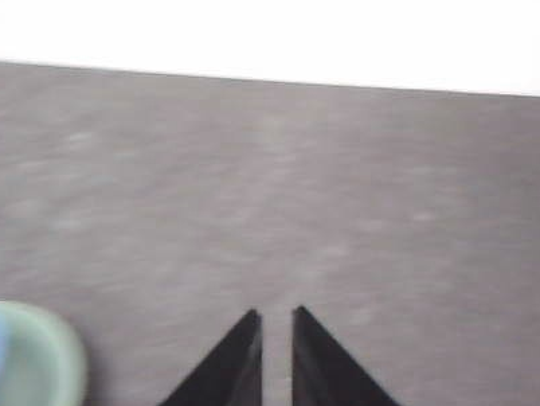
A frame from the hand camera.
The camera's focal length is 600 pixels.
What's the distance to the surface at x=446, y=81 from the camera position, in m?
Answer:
About 0.746 metres
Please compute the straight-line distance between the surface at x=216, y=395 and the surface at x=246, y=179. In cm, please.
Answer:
About 52.9 centimetres
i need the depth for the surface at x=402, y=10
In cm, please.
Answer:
About 71.4 centimetres
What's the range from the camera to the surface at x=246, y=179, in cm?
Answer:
About 61.4 centimetres
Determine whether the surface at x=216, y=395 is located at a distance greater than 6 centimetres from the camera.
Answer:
Yes
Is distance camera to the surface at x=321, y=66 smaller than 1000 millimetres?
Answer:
Yes
